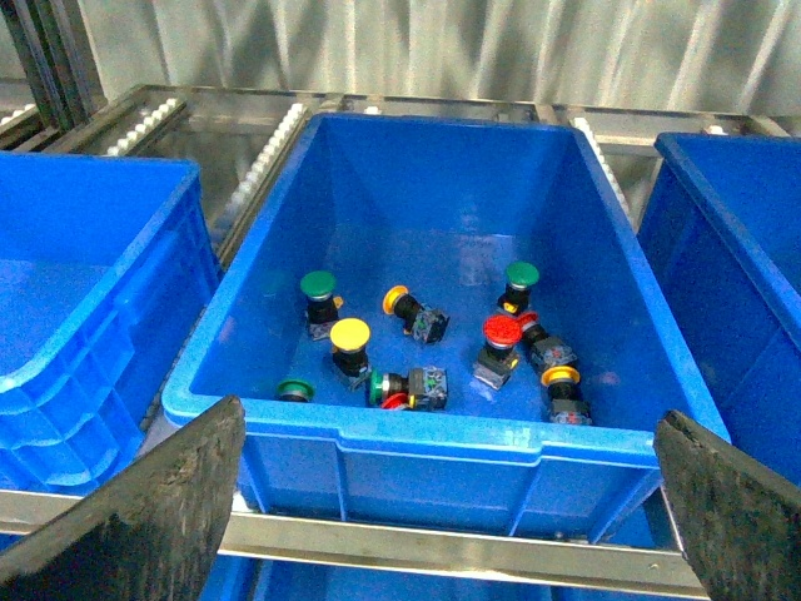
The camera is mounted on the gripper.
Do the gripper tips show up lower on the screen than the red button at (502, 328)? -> yes
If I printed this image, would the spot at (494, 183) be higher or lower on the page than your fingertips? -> higher
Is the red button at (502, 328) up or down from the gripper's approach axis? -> down
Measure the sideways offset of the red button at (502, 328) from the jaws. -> 9.8 cm right
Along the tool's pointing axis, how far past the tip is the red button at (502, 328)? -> approx. 36.1 cm
